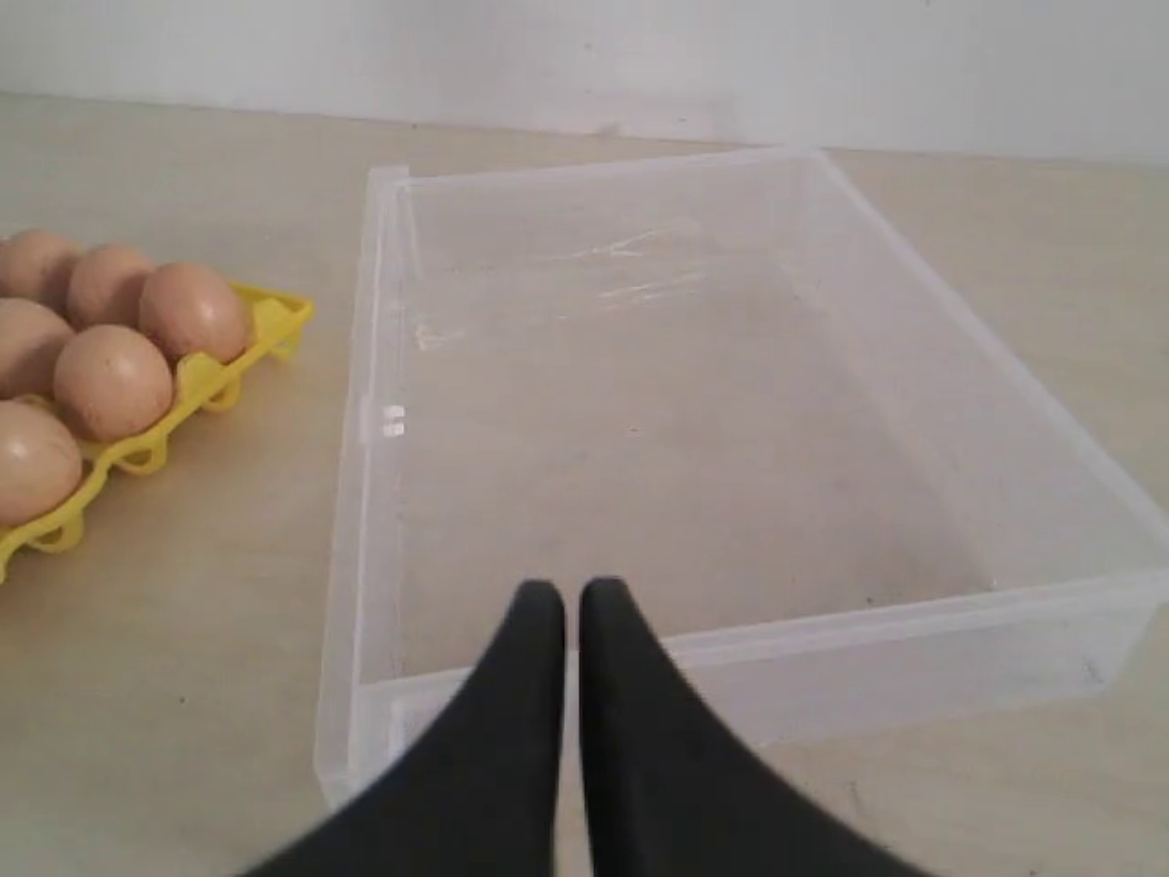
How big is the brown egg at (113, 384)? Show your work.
Actual size ~ 4.6 cm
Opposite edges: (86, 330), (136, 431)
Size in the image = sqrt((136 - 86)**2 + (431 - 330)**2) = 113 px
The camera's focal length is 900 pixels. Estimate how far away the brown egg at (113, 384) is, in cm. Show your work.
Depth = focal length * actual size / size in the image = 900 * 4.6 / 113 = 36.6 cm
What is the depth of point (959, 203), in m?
0.570
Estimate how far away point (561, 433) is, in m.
0.410
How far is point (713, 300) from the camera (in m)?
0.494
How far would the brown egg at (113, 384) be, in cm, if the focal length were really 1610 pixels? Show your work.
Depth = focal length * actual size / size in the image = 1610 * 4.6 / 113 = 65.5 cm
